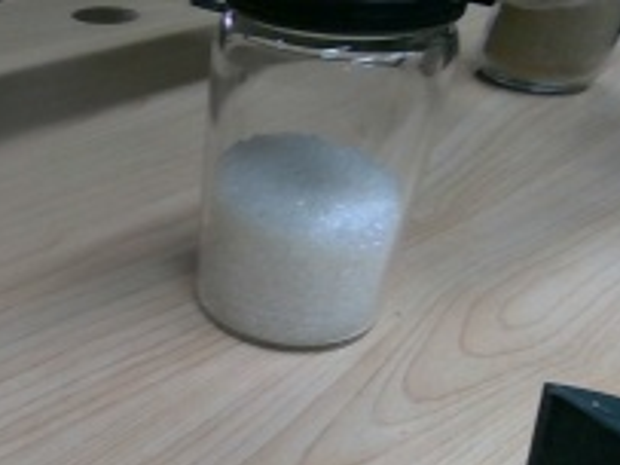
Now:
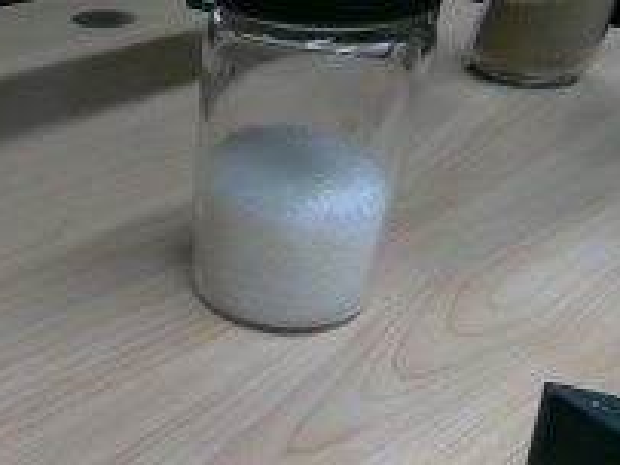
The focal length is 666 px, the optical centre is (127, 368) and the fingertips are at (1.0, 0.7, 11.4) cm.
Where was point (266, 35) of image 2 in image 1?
[280, 41]
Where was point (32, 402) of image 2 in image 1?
[28, 421]
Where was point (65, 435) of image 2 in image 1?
[63, 458]
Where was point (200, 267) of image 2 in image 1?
[204, 279]
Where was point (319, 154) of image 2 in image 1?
[330, 166]
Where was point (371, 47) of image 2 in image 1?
[390, 56]
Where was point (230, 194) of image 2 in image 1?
[238, 206]
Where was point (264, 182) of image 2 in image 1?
[273, 194]
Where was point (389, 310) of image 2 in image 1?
[399, 327]
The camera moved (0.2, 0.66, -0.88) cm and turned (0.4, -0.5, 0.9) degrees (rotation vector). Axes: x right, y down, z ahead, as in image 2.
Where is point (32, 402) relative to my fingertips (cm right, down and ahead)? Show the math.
Same point in image 1: (28, 421)
Lens distortion: small
Without the rotation = (28, 421) rotated by (-0.4, 0.5, -0.9) degrees = (35, 427)
Parallax in y = 427 - 402 = 25 px
Pixels from centre = 427 - 368 = 59 px
Depth = (focal length * move down - pixels from centre * move ahead) / parallax = (666 * 0.66 - 59 * (-0.88)) / 25 = (439.56 - (-51.92)) / 25 = 491.48 / 25 = 19.7 cm
Right of the camera = (x - centre x) * depth / focal length = (32 - 127) * 19.7 / 666 = -2.8 cm
Down from the camera = (y - centre y) * depth / focal length = (402 - 368) * 19.7 / 666 = 1.0 cm
Offset = (right, down, depth) - fingertips = (-2.8, 1.0, 19.7) - (1.0, 0.7, 11.4) = (-3.8, 0.3, 8.3) cm
Is that point where the fingertips would close? no
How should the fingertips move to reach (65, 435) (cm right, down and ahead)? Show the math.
Same point in image 1: (63, 458)
Lens distortion: small
Without the rotation = (63, 458) rotated by (-0.4, 0.5, -0.9) degrees = (70, 464)
Parallax in y = 464 - 435 = 29 px
Pixels from centre = 464 - 368 = 96 px
Depth = (focal length * move down - pixels from centre * move ahead) / parallax = (666 * 0.66 - 96 * (-0.88)) / 29 = (439.56 - (-84.48)) / 29 = 524.04 / 29 = 18.1 cm
Right of the camera = (x - centre x) * depth / focal length = (65 - 127) * 18.1 / 666 = -1.7 cm
Down from the camera = (y - centre y) * depth / focal length = (435 - 368) * 18.1 / 666 = 1.8 cm
Offset = (right, down, depth) - fingertips = (-1.7, 1.8, 18.1) - (1.0, 0.7, 11.4) = (-2.7, 1.1, 6.7) cm
Is that point where the fingertips would close? no
